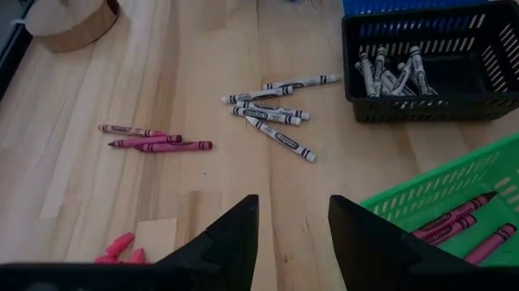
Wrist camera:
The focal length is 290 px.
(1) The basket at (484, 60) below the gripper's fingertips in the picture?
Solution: no
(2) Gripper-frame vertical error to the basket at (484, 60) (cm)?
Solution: up by 5.3 centimeters
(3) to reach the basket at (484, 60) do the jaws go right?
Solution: yes
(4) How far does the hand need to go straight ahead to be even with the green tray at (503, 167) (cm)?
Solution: ~10.6 centimeters
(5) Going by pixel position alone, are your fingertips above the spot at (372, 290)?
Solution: yes
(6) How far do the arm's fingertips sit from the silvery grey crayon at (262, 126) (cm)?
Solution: ~19.8 centimeters
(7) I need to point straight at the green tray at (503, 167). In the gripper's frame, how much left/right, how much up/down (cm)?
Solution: right by 16.9 centimeters and down by 2.4 centimeters
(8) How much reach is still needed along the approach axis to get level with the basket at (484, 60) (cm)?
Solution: ~20.6 centimeters
